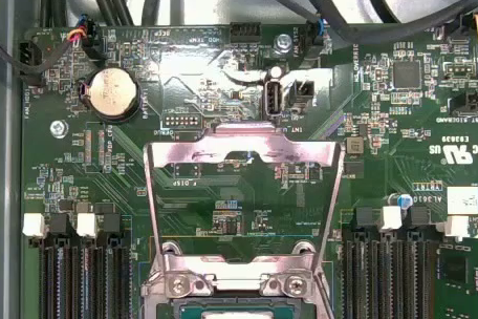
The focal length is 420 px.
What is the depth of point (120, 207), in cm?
17.4
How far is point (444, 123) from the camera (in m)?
0.173
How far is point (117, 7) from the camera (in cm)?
18.7
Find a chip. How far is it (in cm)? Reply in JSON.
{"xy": [405, 69], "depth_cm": 17.3}
